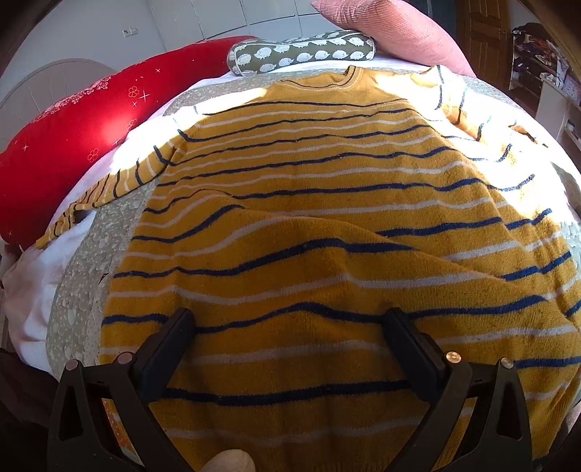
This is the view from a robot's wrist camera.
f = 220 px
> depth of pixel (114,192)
Close to 231 millimeters.
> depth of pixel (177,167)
Close to 227 millimeters.
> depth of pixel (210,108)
Close to 286 millimeters.
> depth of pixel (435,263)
Close to 96 millimeters.
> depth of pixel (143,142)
Close to 333 millimeters.
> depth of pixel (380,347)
Close to 86 millimeters.
